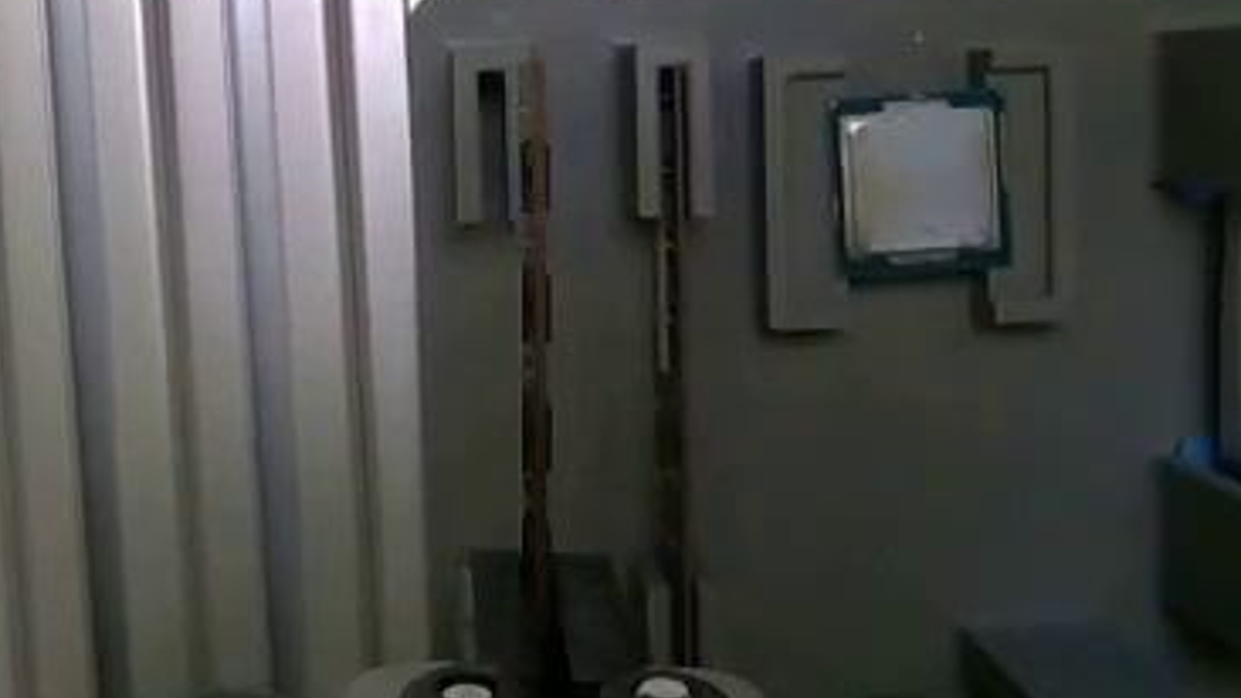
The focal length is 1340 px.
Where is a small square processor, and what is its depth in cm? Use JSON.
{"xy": [923, 208], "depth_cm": 27.4}
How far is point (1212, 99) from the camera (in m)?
0.26
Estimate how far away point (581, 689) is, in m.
0.12
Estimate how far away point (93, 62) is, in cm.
29.2
